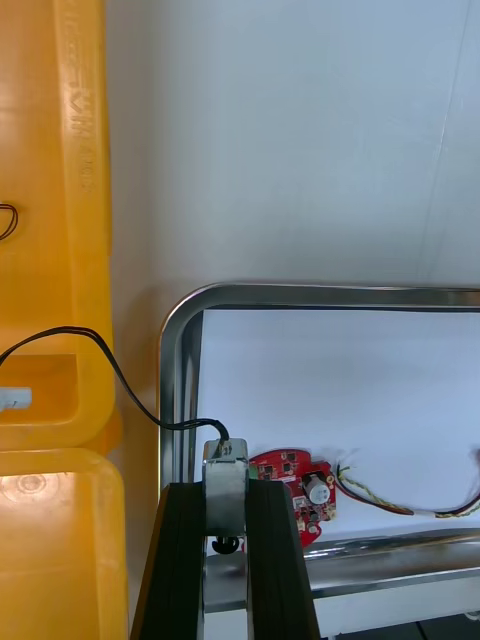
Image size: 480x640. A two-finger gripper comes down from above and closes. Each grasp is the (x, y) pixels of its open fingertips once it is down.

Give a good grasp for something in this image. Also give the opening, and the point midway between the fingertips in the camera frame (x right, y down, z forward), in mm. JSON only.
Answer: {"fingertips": [[306, 514], [324, 447]], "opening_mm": 61, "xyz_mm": [65, 131, 299]}

